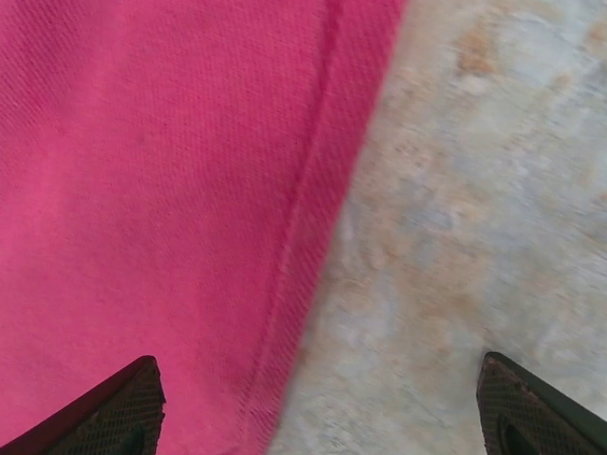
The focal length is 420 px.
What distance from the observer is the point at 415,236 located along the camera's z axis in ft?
0.292

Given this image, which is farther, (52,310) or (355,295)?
(52,310)

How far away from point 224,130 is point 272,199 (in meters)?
0.019

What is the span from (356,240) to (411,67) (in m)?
0.037

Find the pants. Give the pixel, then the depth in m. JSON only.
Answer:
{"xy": [132, 186], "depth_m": 0.110}

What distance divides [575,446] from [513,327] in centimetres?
3.2

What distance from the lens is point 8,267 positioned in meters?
0.136

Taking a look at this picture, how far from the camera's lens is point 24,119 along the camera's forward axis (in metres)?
0.114

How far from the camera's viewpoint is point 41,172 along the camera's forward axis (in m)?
0.119

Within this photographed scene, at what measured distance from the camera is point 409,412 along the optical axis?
0.106m

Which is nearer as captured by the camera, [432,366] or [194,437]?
[432,366]

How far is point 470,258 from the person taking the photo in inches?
3.40

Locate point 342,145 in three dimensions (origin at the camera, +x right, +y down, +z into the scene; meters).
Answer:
(0.008, -0.017, 0.087)

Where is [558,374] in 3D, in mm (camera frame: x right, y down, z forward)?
(55, 32, 89)

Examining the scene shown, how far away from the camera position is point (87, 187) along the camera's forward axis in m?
0.115

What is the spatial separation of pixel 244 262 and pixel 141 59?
0.174 ft

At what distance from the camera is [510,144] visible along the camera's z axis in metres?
0.076
